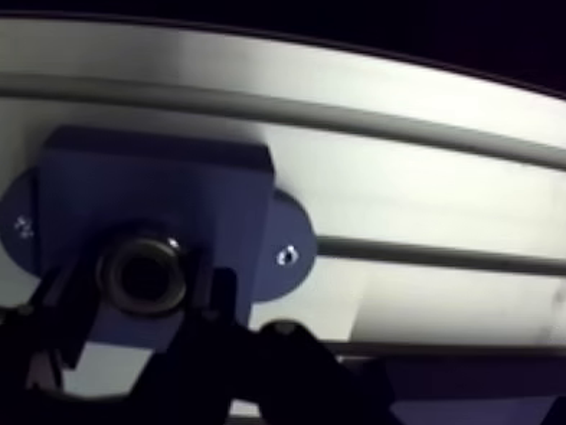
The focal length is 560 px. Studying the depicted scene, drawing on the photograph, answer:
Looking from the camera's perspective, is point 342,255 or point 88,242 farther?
point 342,255

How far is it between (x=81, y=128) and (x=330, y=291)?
115 mm

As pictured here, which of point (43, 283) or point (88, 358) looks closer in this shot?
point (43, 283)

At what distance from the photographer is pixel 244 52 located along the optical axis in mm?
177

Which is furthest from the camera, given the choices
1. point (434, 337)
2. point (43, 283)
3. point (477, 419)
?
point (477, 419)

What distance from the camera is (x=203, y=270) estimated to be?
0.561 feet

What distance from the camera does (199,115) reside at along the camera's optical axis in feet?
0.608

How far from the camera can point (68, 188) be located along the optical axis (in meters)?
0.165

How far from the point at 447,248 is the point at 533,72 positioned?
0.081 metres

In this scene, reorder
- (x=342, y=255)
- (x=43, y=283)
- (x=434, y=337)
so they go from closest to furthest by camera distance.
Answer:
(x=43, y=283) → (x=342, y=255) → (x=434, y=337)

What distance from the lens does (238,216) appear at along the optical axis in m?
0.176

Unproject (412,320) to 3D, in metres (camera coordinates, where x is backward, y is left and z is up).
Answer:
(-0.233, -0.057, -0.047)

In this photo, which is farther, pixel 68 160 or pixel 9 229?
pixel 9 229

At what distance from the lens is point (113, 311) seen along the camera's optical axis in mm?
187

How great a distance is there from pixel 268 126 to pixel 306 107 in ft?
0.051

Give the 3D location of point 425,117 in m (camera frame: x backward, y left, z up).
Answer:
(-0.193, -0.052, 0.034)

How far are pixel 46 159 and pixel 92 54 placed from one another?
0.039 metres

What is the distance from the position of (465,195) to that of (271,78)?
0.088m

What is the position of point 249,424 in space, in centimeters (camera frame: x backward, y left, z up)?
(-25.4, 1.5, -10.2)

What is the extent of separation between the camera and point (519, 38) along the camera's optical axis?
7.48 inches

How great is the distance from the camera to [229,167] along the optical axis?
0.555ft

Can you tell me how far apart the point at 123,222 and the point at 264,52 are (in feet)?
0.237

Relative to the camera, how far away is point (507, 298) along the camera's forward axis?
235mm
